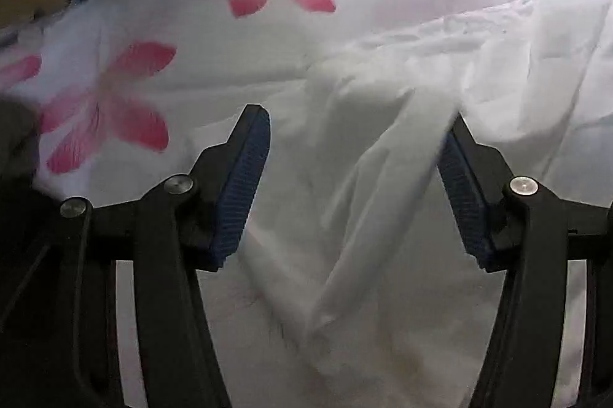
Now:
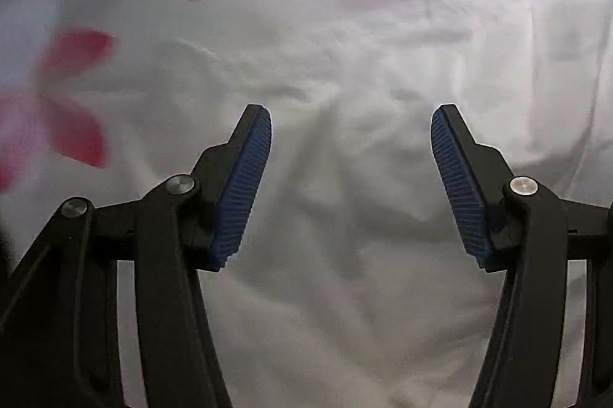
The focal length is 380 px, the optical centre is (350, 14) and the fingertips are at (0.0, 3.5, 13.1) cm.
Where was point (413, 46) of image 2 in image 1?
[431, 53]
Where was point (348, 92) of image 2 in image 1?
[369, 92]
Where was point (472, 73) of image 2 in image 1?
[479, 74]
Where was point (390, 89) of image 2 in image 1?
[406, 89]
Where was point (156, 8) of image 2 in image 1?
[211, 25]
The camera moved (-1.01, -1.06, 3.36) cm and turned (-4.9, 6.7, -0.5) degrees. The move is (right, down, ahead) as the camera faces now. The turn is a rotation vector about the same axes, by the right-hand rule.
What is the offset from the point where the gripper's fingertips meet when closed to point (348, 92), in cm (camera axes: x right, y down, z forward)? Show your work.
In image 1: (369, 92)
Lens distortion: small
Corrected for the turn = (369, 92) rotated by (4.9, -6.7, 0.5) degrees = (324, 59)
Parallax in y = 59 − 92 = -33 px
Pixels from centre = 59 − 14 = 45 px
Depth = (focal length × move down − pixels from centre × move ahead) / parallax = (380 × (-1.06) − 45 × 3.36) / (-33) = (-402.8 − 151.2) / (-33) = -554 / (-33) = 16.8 cm
Right of the camera = (x − centre x) × depth / focal length = (348 − 350) × 16.8 / 380 = -0.1 cm
Down from the camera = (y − centre y) × depth / focal length = (92 − 14) × 16.8 / 380 = 3.4 cm
From the fingertips = (right, down, depth) − fingertips = (-0.1, 3.4, 16.8) − (0.0, 3.5, 13.1) = (-0.1, -0.1, 3.7) cm
Between the fingers? no
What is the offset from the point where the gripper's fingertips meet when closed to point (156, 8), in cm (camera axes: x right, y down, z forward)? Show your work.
In image 1: (211, 25)
Lens distortion: large, but it mostly cancels out here
Corrected for the turn = (211, 25) rotated by (4.9, -6.7, 0.5) degrees = (158, -9)
Parallax in y = -9 − 8 = -17 px
Pixels from centre = -9 − 14 = -23 px
Depth = (focal length × move down − pixels from centre × move ahead) / parallax = (380 × (-1.06) − (-23) × 3.36) / (-17) = (-402.8 − (-77.28)) / (-17) = -325.52 / (-17) = 19.1 cm
Right of the camera ≈ -10.7 cm
Down from the camera ≈ -0.3 cm
From the fingertips = (right, down, depth) − fingertips = (-10.7, -0.3, 19.1) − (0.0, 3.5, 13.1) = (-10.7, -3.8, 6.0) cm
Between the fingers? no
